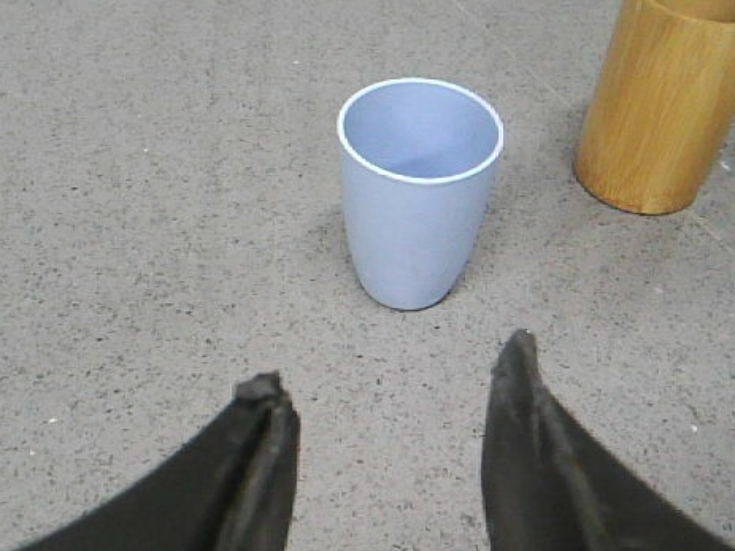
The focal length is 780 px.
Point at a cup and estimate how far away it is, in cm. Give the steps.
Position in the image: (421, 138)
Edge pixels: (419, 78), (419, 308)
Apparent span = 308 - 78 = 230 px
Actual span ~ 12.0 cm
Distance = focal length * actual span / apparent span = 780 * 12.0 / 230 = 40.7 cm
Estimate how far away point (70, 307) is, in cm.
41.1
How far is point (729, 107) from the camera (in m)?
0.44
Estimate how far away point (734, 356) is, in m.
0.42
